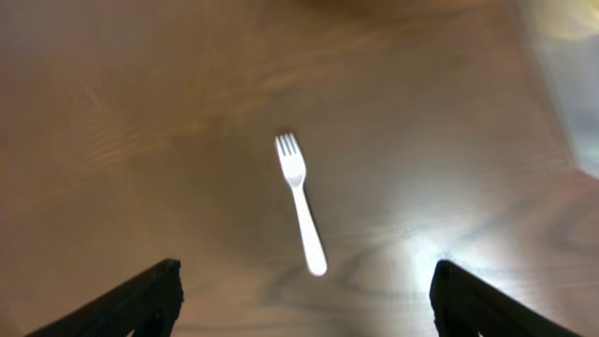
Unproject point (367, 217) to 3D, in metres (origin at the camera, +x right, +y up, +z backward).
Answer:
(0.068, -0.050, -0.314)

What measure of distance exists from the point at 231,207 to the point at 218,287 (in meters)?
0.111

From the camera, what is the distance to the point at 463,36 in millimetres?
261

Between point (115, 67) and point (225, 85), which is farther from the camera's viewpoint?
point (115, 67)

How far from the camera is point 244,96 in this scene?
0.324 metres

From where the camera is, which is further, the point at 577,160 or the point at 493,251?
the point at 493,251

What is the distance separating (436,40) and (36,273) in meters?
0.637

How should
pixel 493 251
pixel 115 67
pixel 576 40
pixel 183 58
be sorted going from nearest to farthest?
pixel 576 40 < pixel 493 251 < pixel 183 58 < pixel 115 67

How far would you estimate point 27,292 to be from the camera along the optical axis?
0.486m

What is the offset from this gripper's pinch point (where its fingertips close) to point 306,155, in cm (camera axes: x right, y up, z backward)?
(0.6, 4.8, -22.3)

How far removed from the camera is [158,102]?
353mm

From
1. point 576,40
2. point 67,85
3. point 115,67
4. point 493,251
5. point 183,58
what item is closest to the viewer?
point 576,40

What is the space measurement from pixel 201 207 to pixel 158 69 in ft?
0.546

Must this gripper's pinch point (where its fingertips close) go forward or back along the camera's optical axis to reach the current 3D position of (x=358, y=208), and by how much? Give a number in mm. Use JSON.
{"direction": "forward", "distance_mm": 220}

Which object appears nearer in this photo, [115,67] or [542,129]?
[542,129]

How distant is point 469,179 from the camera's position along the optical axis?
0.925 ft

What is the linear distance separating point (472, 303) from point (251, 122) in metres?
0.286

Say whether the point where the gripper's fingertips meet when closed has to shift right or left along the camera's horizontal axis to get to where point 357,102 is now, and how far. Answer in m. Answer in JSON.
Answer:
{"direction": "right", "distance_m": 0.056}

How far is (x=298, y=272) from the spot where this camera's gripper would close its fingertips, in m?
0.267

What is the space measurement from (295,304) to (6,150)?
18.40 inches

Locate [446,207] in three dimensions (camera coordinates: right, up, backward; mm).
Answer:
(140, -37, -292)

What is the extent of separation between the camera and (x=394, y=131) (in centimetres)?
29.1

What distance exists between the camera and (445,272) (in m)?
0.084

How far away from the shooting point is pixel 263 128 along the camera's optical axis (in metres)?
0.325

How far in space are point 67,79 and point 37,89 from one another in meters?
0.055

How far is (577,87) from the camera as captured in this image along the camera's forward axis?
247mm

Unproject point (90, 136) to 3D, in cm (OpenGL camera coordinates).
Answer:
(-27.4, 4.3, -39.0)
